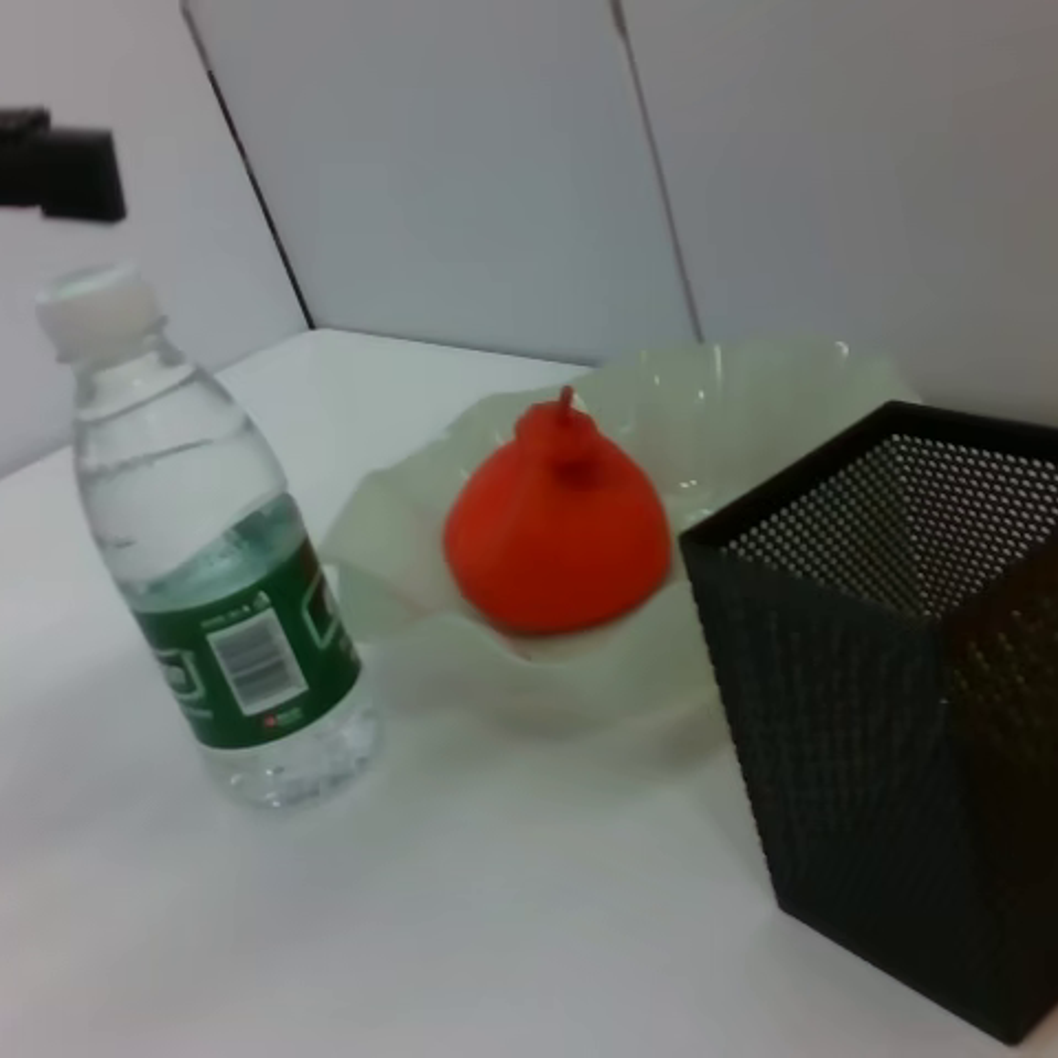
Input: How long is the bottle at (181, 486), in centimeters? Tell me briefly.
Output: About 18.0 cm.
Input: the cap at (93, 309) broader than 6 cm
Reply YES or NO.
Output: NO
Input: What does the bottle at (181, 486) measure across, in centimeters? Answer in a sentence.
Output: I'd put it at 5.7 cm.
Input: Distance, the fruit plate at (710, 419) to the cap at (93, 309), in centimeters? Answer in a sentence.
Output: I'd say 25.5 cm.
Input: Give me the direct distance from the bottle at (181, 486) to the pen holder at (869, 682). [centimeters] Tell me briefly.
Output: Roughly 22.2 cm in a straight line.
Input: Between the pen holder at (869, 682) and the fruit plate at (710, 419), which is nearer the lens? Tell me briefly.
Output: Going with the pen holder.
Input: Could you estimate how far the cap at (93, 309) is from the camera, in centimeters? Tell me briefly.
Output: 37.7 cm, roughly.
